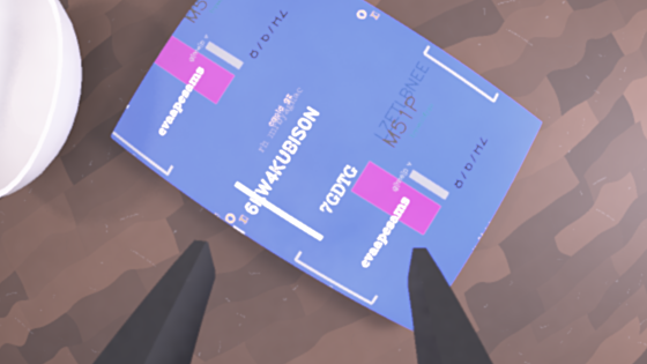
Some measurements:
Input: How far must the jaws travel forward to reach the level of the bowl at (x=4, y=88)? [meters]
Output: 0.119 meters.
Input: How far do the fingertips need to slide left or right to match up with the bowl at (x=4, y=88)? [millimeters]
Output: Left by 257 millimeters.
